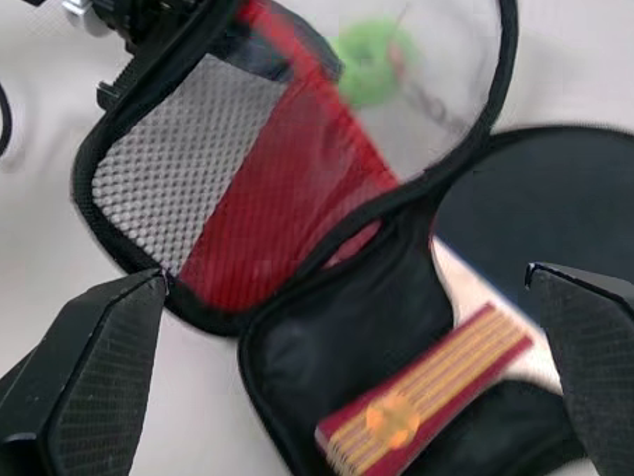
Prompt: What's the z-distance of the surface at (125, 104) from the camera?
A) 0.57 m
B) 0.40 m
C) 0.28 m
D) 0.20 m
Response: D

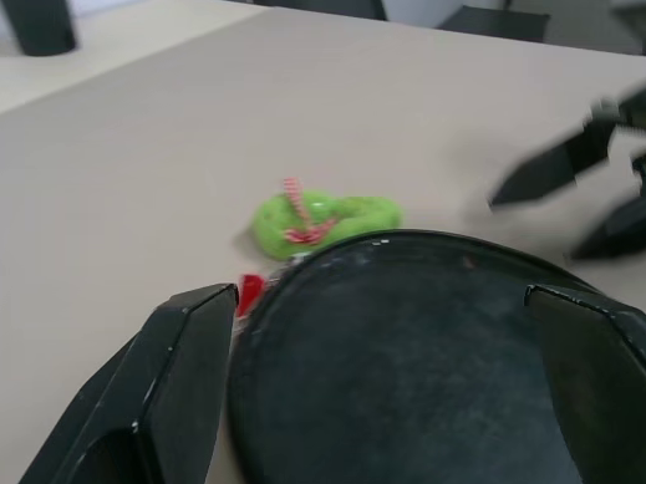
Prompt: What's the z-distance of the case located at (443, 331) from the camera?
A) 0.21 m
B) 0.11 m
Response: A

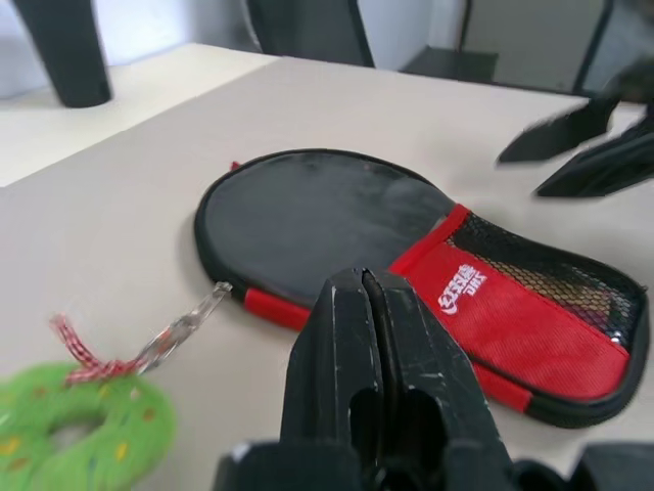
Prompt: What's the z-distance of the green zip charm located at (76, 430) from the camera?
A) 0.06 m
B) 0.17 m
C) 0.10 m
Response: B

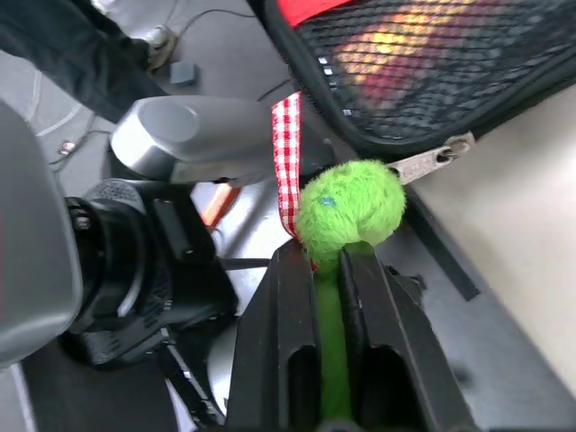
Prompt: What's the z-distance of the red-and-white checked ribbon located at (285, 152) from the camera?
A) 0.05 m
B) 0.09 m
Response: B

